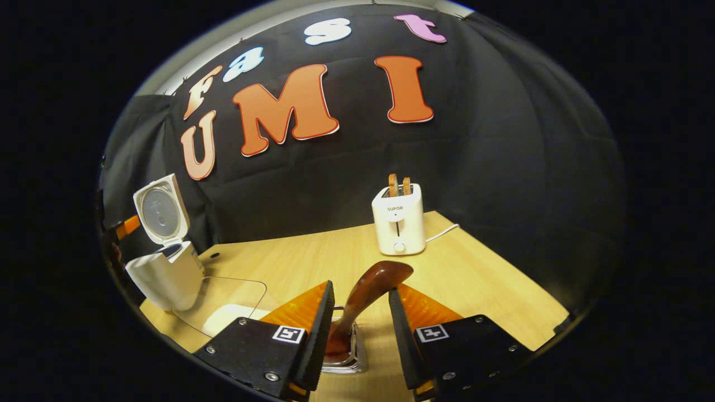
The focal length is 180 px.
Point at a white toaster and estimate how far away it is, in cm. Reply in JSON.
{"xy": [399, 220], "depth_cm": 39.3}
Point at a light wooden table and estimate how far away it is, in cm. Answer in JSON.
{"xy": [313, 257], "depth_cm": 50.4}
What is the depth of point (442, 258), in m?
0.38
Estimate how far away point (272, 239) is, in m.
0.68
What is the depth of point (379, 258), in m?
0.45
